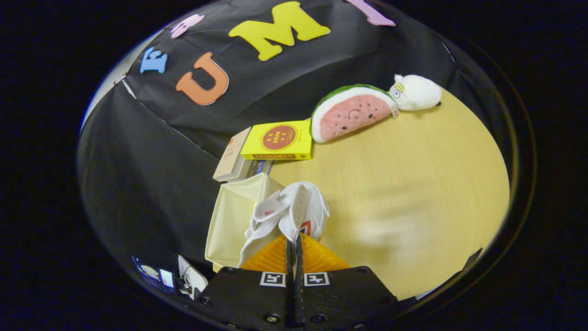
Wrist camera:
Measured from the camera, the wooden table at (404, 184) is 0.279 metres away.
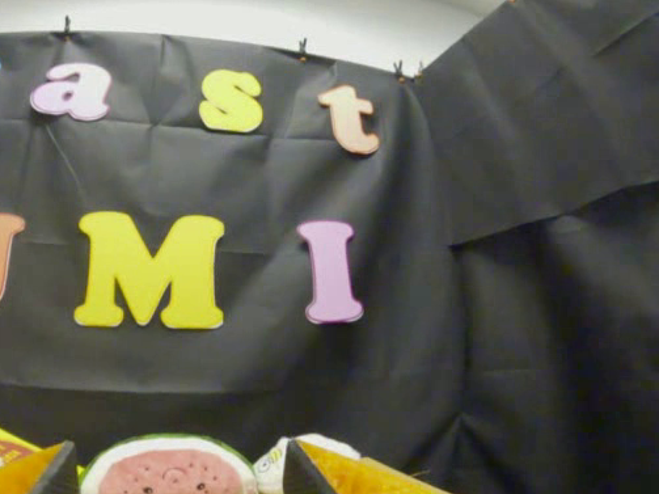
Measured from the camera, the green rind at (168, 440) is 0.593 metres away.
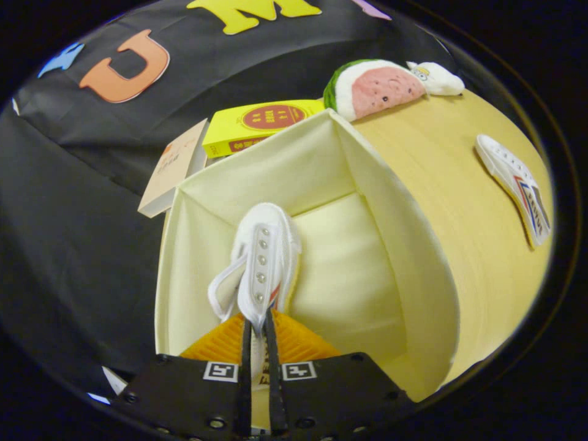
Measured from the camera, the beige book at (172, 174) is 0.314 metres away.
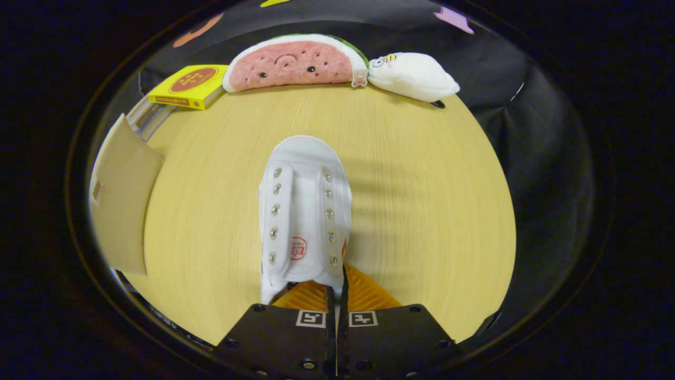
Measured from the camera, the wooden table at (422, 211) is 0.202 metres away.
